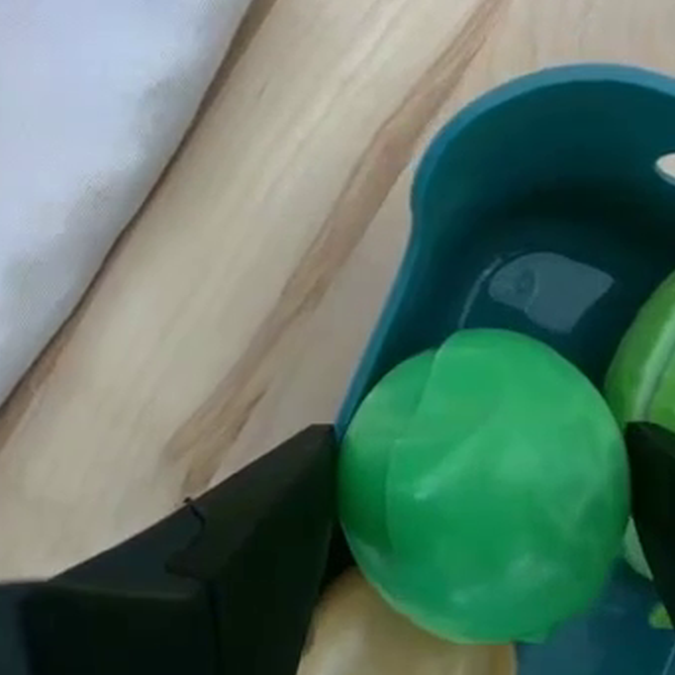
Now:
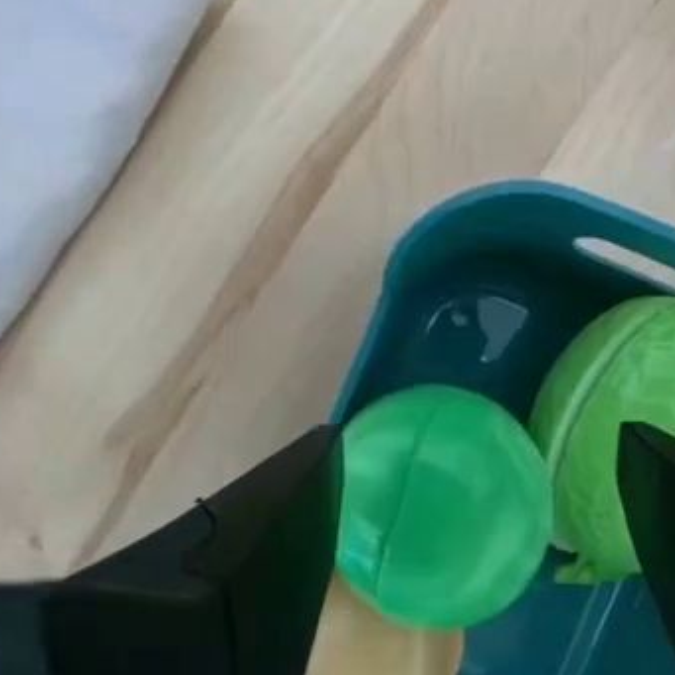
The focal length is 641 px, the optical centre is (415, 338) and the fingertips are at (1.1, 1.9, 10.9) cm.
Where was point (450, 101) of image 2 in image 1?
[545, 55]
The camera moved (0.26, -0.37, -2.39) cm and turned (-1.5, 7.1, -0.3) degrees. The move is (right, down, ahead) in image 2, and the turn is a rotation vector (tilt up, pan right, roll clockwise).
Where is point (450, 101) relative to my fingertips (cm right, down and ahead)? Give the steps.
In image 1: (545, 55)
Lens distortion: small
Corrected for the turn = (545, 55) rotated by (1.5, -7.1, 0.3) degrees = (466, 40)
Shift in y = 40 - 101 = -61 px
Pixels from centre = 40 - 338 = -298 px
Depth = (focal length * move down - pixels from centre * move ahead) / shift = (641 * (-0.37) - (-298) * (-2.39)) / (-61) = (-237.17 - 712.22) / (-61) = -949.39 / (-61) = 15.6 cm
Right of the camera = (x - centre x) * depth / focal length = (450 - 415) * 15.6 / 641 = 0.9 cm
Down from the camera = (y - centre y) * depth / focal length = (101 - 338) * 15.6 / 641 = -5.8 cm
From the fingertips = (right, down, depth) - fingertips = (0.9, -5.8, 15.6) - (1.1, 1.9, 10.9) = (-0.2, -7.7, 4.7) cm
Would closing now pinch that exact spot? no
